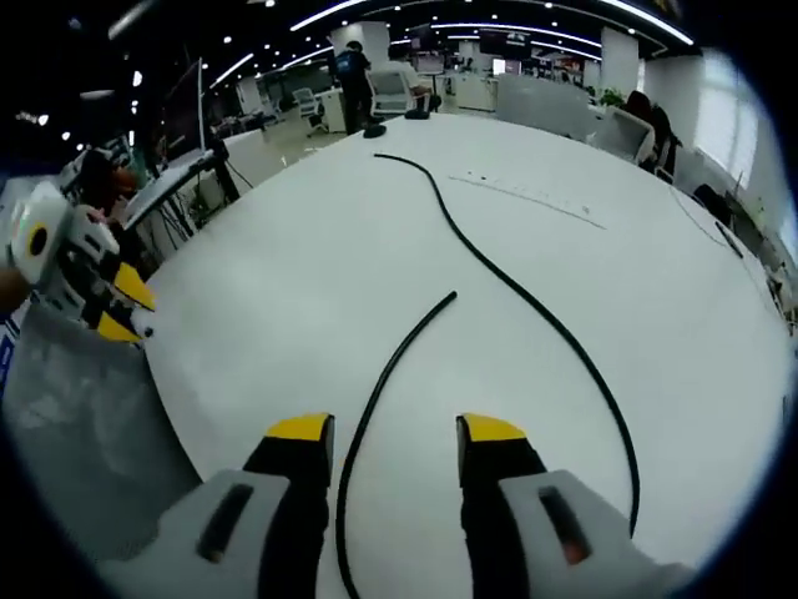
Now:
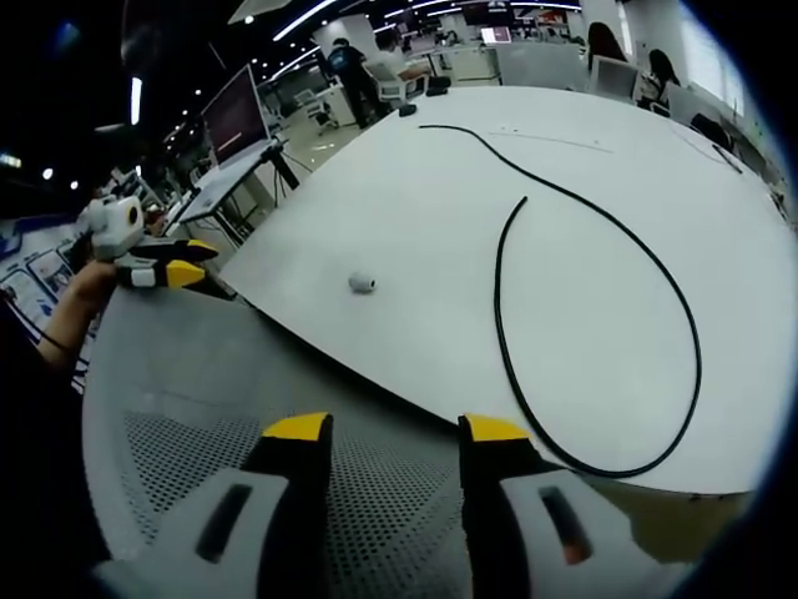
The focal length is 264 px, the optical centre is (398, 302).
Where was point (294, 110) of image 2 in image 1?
[292, 106]
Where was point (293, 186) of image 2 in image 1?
[232, 200]
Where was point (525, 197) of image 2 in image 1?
[453, 293]
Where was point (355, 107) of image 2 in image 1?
[349, 116]
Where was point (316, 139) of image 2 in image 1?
[303, 140]
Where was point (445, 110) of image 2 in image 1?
[414, 139]
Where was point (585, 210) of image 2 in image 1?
[538, 323]
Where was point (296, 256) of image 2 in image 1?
[190, 303]
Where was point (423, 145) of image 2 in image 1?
[366, 181]
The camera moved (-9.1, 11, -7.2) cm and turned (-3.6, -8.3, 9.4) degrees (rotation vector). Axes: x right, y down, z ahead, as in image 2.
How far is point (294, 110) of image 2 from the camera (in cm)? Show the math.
Same point in image 1: (292, 106)
Lens distortion: too large to triangulate
Depth by eye ≈ 432.6 cm
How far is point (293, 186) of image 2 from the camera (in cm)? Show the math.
Same point in image 1: (232, 200)
Lens distortion: too large to triangulate
Depth by eye ≈ 74.9 cm
